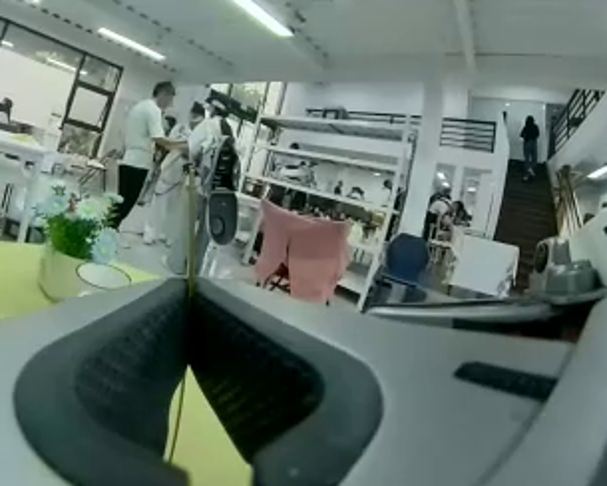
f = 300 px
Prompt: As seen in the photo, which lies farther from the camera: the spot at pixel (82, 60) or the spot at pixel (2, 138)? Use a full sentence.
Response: Checking the spot at pixel (82, 60) against the spot at pixel (2, 138), the farther from the camera turns out to be the spot at pixel (82, 60).

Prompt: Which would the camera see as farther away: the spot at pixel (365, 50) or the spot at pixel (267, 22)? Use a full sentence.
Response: Looking at the spot at pixel (365, 50) and the spot at pixel (267, 22), the one further back is the spot at pixel (365, 50).

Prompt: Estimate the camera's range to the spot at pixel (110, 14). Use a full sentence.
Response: The depth at the spot at pixel (110, 14) is 9.1 ft.

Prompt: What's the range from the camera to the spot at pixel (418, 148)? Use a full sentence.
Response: In camera coordinates, the spot at pixel (418, 148) has a depth of 12.5 ft.

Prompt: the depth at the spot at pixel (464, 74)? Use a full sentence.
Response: From the lens, the spot at pixel (464, 74) is about 11.6 ft away.

